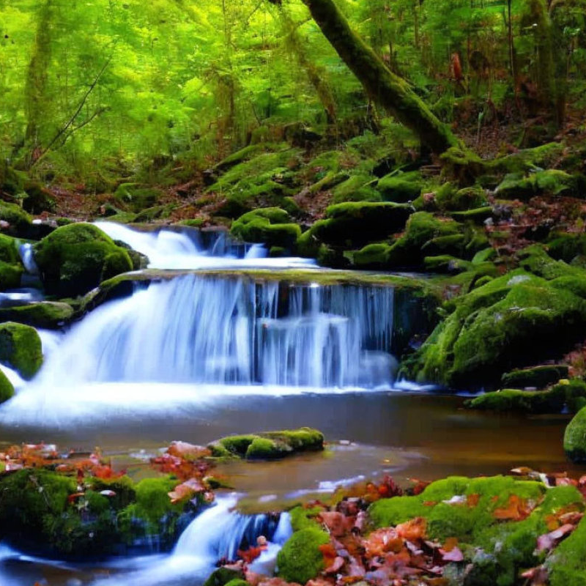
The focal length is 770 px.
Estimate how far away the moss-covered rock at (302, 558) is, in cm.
402.7
